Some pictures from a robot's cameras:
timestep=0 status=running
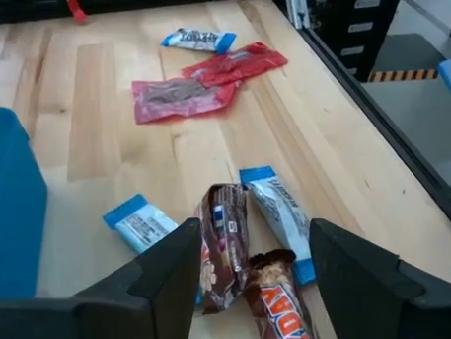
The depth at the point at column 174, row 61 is 36.6 centimeters.
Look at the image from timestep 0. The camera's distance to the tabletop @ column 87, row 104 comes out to 31.7 centimeters.
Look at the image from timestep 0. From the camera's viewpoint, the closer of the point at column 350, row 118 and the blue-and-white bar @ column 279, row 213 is the blue-and-white bar @ column 279, row 213.
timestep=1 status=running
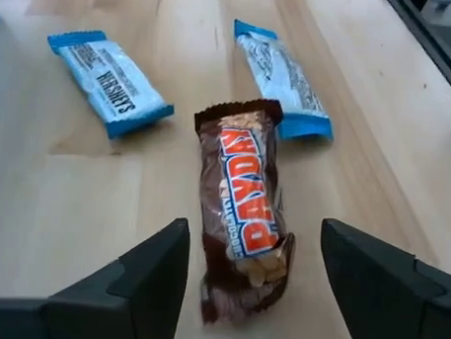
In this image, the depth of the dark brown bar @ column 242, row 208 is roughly 10.7 centimeters.
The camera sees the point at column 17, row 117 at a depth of 16.1 centimeters.
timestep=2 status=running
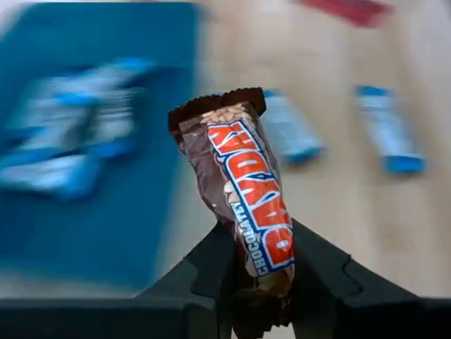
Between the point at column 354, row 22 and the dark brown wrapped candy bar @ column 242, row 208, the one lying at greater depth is the point at column 354, row 22.
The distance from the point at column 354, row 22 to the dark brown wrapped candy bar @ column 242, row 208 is 37.3 centimeters.
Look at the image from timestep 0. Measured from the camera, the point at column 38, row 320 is 3.5 centimeters away.
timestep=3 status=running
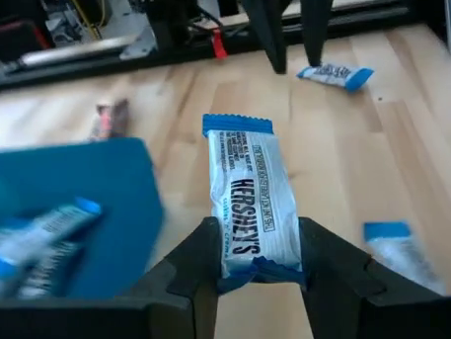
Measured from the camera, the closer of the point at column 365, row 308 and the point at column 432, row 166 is the point at column 365, row 308.
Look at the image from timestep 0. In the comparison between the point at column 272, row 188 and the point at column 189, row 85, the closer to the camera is the point at column 272, row 188.
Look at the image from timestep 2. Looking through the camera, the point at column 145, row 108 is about 31.6 centimeters away.
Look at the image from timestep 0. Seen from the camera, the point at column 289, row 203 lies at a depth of 21.8 centimeters.
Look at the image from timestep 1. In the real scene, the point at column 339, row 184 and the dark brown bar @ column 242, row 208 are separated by 6.3 centimeters, point to point.
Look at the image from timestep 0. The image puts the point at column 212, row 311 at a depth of 16.7 centimeters.
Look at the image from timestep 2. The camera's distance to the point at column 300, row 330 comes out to 7.7 centimeters.
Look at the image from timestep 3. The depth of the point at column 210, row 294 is 8.5 centimeters.
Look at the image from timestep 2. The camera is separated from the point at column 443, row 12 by 37.7 centimeters.
